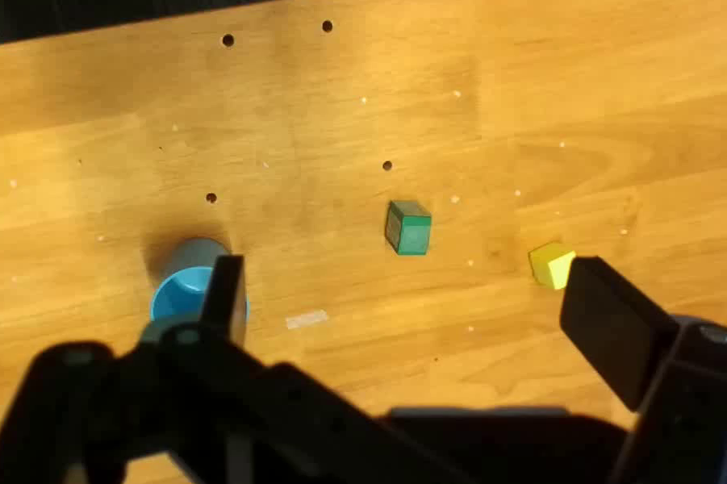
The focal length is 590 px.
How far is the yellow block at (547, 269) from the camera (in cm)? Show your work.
Real span ≈ 4.4 cm
Opposite edges: (543, 284), (556, 243)
Span in the image = √((556 - 543)² + (284 - 243)²) = 43 px
Distance = focal length × real span / span in the image = 590 × 4.4 / 43 = 60.4 cm
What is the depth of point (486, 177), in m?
0.58
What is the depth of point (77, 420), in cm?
9.0
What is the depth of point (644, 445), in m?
0.08
